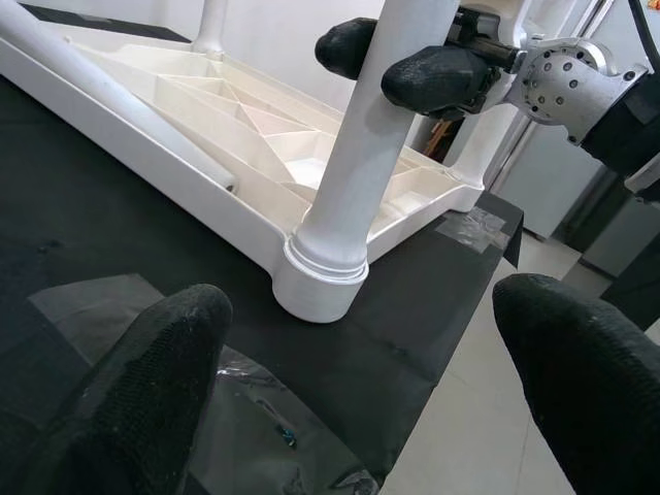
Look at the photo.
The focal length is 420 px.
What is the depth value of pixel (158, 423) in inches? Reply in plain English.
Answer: Looks like 2.5 inches.
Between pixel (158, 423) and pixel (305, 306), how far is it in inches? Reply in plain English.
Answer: Just about 6.4 inches.
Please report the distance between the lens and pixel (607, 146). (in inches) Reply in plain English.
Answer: It's roughly 10.1 inches from the lens.
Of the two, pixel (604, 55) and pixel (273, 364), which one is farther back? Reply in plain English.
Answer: Pixel (604, 55) is more distant.
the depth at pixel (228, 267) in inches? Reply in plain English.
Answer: 9.6 inches or so.
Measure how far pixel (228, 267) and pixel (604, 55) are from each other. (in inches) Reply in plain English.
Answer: I get 10.3 inches.
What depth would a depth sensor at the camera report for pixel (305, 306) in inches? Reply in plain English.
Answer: About 8.9 inches.
